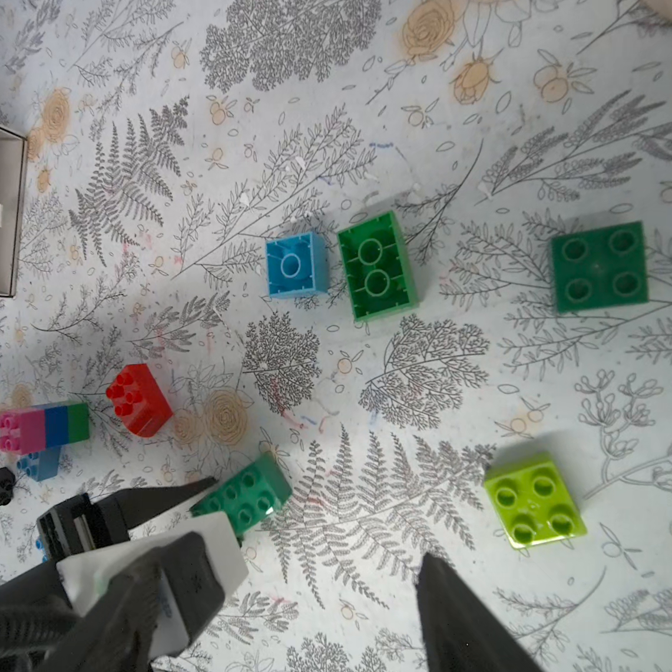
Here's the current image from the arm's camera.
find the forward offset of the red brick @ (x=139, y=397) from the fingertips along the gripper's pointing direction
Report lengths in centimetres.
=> about 19.2 cm
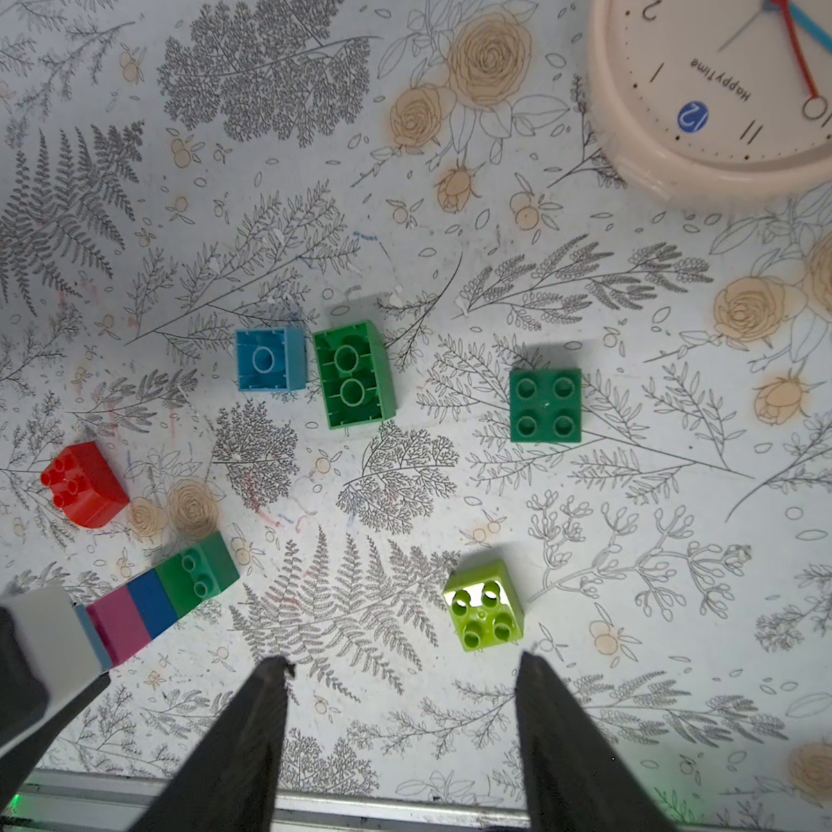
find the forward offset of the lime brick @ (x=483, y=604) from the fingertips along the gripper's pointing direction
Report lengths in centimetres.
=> about 10.4 cm
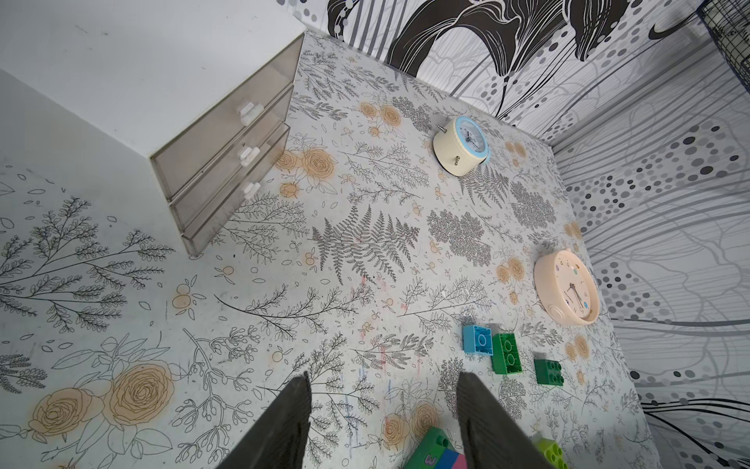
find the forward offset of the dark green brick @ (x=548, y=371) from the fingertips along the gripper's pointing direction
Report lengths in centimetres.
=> about 19.9 cm
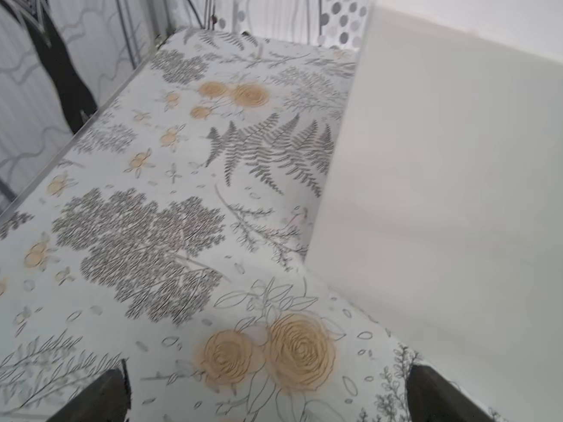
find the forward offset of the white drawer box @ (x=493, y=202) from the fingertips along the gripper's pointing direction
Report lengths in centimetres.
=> about 2.0 cm
